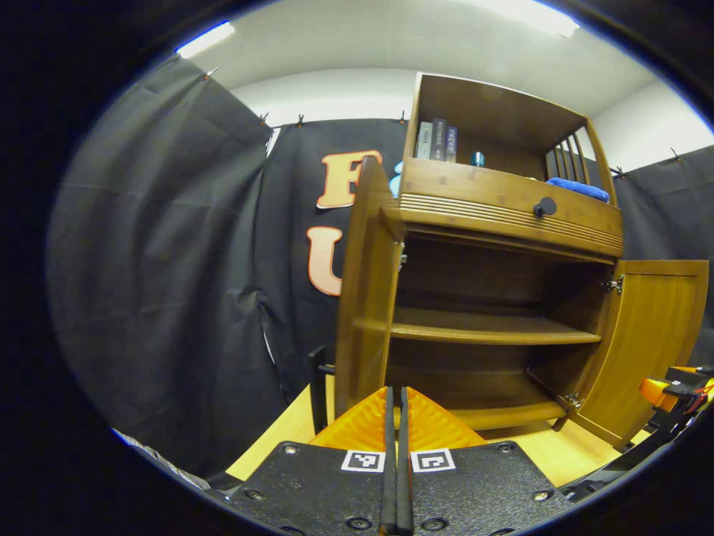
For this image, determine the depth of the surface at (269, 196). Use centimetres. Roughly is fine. Somewhere near 106 centimeters.
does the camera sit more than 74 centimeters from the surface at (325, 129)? yes
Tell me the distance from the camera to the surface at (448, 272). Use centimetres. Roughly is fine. The surface at (448, 272) sits about 73 centimeters away.
